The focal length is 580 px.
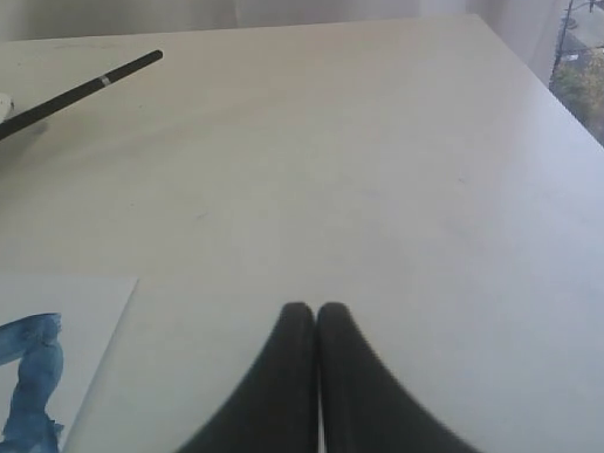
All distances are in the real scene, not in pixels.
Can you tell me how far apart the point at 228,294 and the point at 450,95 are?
32.8 cm

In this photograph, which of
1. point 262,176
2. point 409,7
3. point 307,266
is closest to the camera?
point 307,266

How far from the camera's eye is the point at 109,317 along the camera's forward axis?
336 millimetres

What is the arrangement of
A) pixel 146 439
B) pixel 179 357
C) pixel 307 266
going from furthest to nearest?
pixel 307 266
pixel 179 357
pixel 146 439

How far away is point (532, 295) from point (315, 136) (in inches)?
9.03

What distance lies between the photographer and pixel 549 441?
0.273 meters

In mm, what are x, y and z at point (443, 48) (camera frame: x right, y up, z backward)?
(162, 205, -653)

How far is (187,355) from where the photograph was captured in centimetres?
31.5

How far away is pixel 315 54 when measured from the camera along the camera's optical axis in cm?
64.5

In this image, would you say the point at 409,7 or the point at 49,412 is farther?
the point at 409,7

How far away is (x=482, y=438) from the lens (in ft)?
0.901

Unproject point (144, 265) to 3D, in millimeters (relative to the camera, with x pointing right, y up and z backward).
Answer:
(-100, -24, -370)

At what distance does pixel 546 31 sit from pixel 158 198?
25.37 inches

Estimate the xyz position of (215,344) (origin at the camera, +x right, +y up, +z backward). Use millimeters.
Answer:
(-47, -64, -319)

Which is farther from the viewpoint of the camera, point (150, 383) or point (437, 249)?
point (437, 249)

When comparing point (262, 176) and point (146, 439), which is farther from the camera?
point (262, 176)

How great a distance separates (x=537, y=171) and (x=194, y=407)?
316mm

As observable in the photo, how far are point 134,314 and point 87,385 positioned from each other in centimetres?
4.9

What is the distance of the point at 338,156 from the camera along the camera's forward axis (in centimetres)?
47.1

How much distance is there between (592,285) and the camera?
0.352 m

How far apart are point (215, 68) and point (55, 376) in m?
0.399

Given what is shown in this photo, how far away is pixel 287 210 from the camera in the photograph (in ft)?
1.361

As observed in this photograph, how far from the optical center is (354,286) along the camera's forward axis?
35.3 cm
